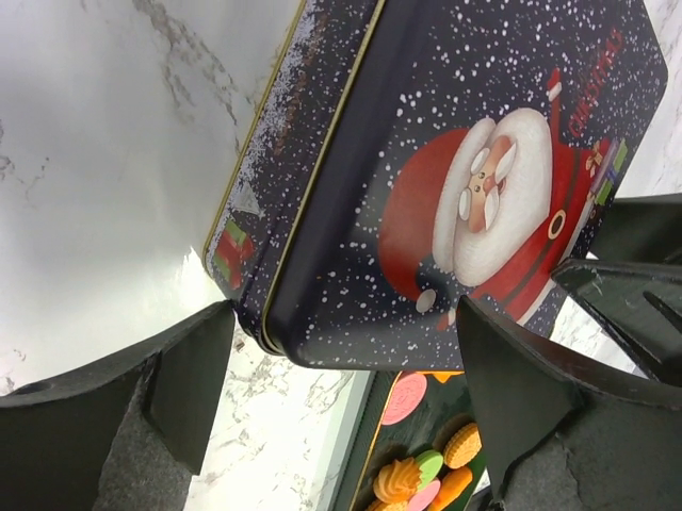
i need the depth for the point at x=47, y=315 144 mm
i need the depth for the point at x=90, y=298 150 mm
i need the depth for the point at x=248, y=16 138 mm
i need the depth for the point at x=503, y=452 103 mm
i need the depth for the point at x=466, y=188 135 mm
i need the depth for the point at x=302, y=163 122 mm
